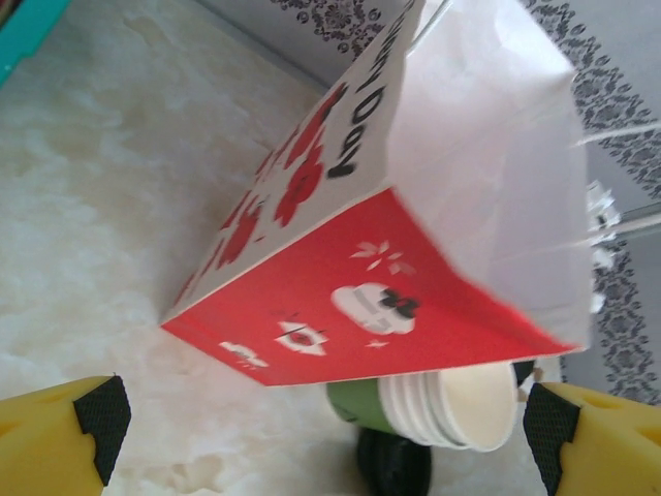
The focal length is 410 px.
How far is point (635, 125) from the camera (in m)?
0.551
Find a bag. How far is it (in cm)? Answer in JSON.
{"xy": [407, 238], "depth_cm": 13.1}
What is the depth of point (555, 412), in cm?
8.4
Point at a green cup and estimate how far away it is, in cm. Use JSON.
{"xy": [354, 398], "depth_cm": 34.3}
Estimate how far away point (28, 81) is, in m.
0.312
